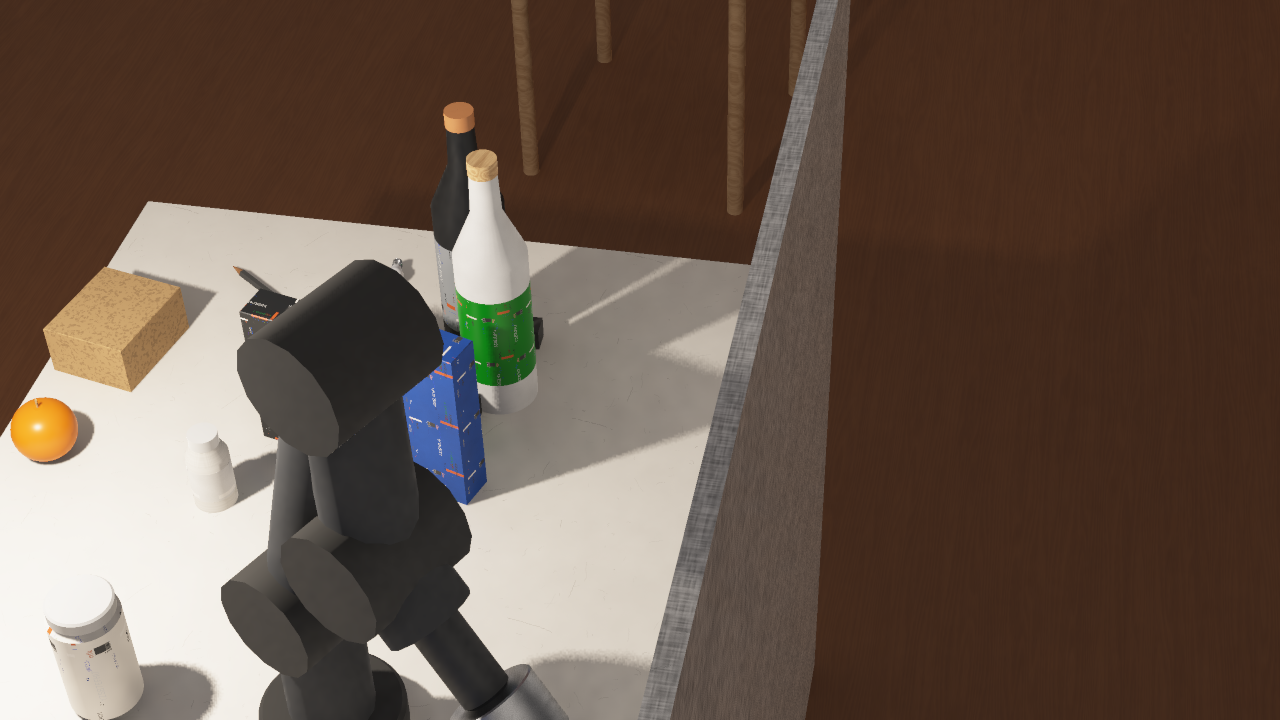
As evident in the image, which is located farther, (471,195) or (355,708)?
(471,195)

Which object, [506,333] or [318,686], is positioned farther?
[506,333]

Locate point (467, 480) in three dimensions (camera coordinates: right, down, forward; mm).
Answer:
(-171, 119, 1997)

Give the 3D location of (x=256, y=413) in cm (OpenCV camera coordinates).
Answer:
(-40.3, 5.6, 212.2)

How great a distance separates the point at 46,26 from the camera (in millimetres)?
4002

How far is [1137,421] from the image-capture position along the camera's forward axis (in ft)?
10.12

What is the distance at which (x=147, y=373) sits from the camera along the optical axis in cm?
217.1

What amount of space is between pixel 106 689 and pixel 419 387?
400mm

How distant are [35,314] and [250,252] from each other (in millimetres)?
1146

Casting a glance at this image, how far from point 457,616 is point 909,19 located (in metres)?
2.63

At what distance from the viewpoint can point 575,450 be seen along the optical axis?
207.0 centimetres

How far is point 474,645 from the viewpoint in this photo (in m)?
1.56

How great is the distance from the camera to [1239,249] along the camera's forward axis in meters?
3.39

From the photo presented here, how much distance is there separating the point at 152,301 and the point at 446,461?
41.6cm

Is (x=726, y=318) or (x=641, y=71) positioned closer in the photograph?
(x=726, y=318)

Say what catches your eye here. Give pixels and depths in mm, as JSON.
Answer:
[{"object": "jar", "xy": [92, 647], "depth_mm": 1751}]

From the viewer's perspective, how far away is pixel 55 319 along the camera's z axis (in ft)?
7.06

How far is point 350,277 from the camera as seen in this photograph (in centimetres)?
143.5
